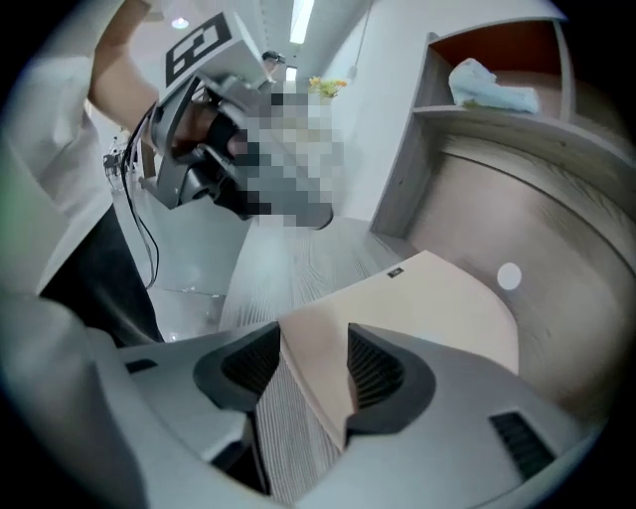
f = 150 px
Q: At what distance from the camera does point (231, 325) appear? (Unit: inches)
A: Close to 6.0 in.
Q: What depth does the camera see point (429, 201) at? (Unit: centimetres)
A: 34.9 cm.
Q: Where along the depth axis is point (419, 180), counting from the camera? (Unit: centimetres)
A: It's roughly 34.5 cm from the lens.
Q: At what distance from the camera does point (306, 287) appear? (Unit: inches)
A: Roughly 8.7 in.
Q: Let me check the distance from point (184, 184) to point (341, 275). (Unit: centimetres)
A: About 24.2 cm.
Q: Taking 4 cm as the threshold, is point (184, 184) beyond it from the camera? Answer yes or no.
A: yes
